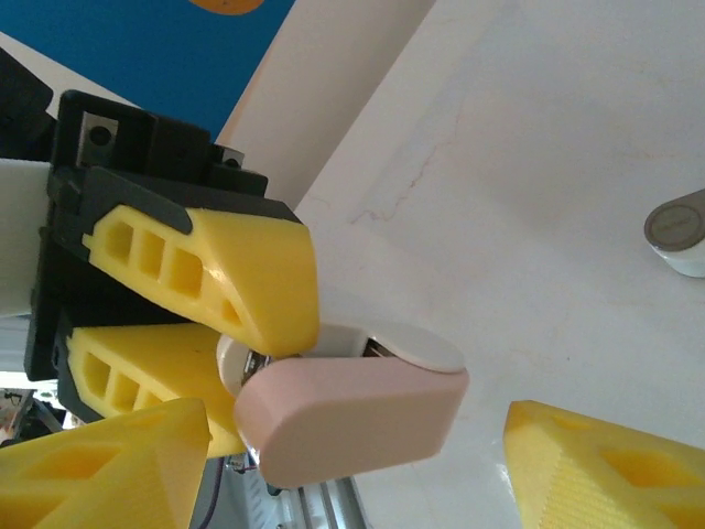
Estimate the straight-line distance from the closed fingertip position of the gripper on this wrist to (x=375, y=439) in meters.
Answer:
0.008

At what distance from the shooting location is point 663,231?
20.2 centimetres

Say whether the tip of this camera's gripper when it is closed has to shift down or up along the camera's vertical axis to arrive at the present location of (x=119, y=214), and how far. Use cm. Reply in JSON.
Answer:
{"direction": "up", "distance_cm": 4.6}

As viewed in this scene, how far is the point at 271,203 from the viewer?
0.127 m

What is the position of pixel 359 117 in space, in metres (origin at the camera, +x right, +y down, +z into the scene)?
(0.012, -0.196, 0.575)

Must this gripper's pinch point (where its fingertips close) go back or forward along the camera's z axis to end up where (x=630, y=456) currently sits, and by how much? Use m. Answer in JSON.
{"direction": "back", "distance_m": 0.024}

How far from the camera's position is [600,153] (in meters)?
0.274

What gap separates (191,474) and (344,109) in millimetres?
619

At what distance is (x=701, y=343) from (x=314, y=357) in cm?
19.3

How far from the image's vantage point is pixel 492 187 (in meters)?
0.338

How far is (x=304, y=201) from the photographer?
0.615 m

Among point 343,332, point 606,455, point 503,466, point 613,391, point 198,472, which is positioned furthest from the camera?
point 503,466

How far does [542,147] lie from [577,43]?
0.290 ft

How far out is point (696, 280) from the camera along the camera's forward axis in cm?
20.8

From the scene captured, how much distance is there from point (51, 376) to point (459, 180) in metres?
0.320

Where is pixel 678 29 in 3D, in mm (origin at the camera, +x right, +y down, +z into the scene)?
(202, -145, 265)

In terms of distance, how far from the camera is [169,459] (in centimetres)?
7.6

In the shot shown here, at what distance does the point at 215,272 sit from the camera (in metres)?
0.096

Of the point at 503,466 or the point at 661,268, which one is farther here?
the point at 503,466

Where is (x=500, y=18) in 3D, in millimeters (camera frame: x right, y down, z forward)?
(145, -237, 412)

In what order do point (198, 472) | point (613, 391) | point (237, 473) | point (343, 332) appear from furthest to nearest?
point (237, 473), point (613, 391), point (343, 332), point (198, 472)

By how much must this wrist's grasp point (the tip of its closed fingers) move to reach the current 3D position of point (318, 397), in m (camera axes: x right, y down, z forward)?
(-0.008, -0.007, -0.007)

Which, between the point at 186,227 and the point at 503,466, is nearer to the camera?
the point at 186,227

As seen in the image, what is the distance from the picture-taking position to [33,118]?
0.170 m

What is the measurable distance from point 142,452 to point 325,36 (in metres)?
0.616

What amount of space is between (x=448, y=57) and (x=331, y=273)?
0.264 metres

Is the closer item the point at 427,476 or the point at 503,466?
the point at 503,466
